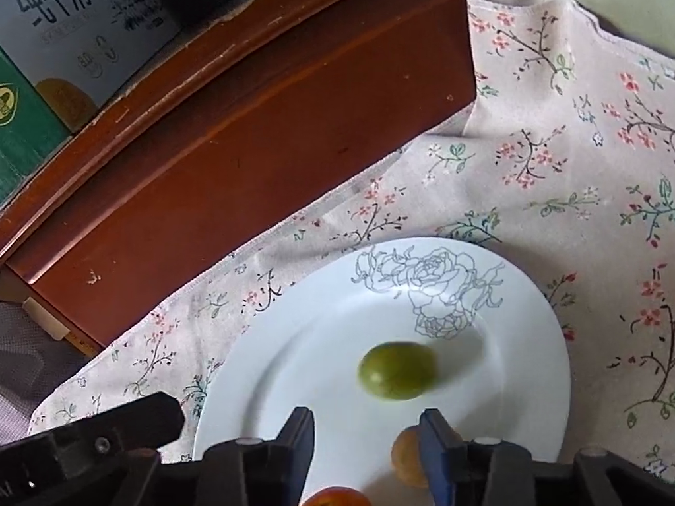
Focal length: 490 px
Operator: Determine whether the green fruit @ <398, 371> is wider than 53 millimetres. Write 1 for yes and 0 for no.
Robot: 0
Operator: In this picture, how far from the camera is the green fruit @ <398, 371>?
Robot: 0.224 metres
